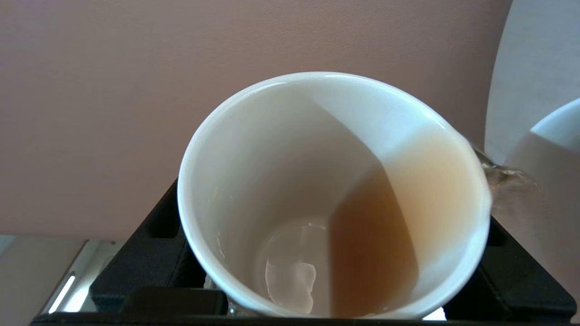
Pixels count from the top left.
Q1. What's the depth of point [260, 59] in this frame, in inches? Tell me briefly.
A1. From where the picture was taken, point [260, 59] is about 11.5 in away.

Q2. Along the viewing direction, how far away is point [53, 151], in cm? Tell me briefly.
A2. Point [53, 151] is at a depth of 34.0 cm.

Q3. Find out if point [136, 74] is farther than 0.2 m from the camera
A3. Yes.

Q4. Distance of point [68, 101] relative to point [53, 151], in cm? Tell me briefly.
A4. A straight line from point [53, 151] to point [68, 101] would be 7.4 cm long.

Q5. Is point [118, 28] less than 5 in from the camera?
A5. No.

